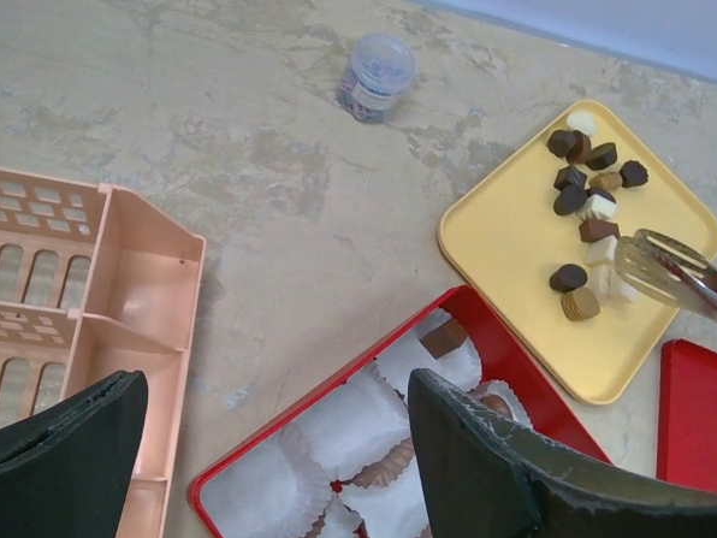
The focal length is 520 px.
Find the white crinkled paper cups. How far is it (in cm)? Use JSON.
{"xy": [350, 421], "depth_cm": 37.9}
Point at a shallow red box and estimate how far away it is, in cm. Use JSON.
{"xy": [329, 388], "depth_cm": 33.7}
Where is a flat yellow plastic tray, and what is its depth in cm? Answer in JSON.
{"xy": [507, 242], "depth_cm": 48.5}
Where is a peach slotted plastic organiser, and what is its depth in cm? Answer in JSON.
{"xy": [134, 278], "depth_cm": 38.2}
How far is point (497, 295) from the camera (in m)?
0.460
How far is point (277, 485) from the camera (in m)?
0.353
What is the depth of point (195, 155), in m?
0.434
